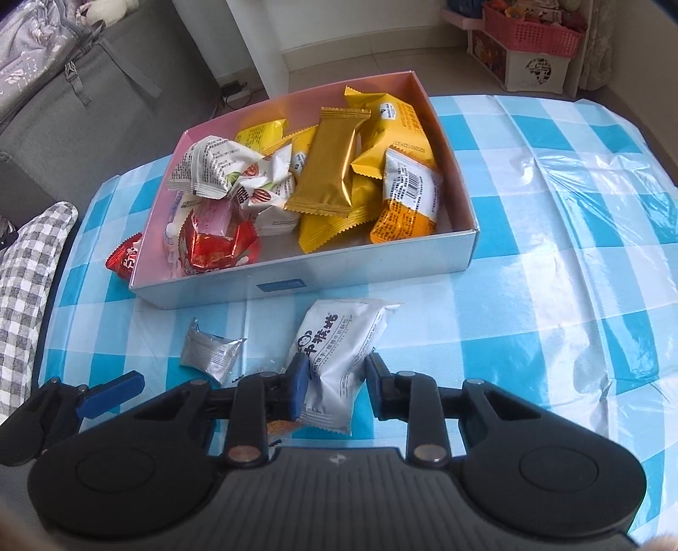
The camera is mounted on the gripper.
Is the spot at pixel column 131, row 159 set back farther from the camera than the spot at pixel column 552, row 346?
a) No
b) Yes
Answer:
b
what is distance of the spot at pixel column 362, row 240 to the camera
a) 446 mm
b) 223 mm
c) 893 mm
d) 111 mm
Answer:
b
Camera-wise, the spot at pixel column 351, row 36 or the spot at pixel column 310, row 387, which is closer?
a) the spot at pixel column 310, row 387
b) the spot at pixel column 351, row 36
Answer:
a
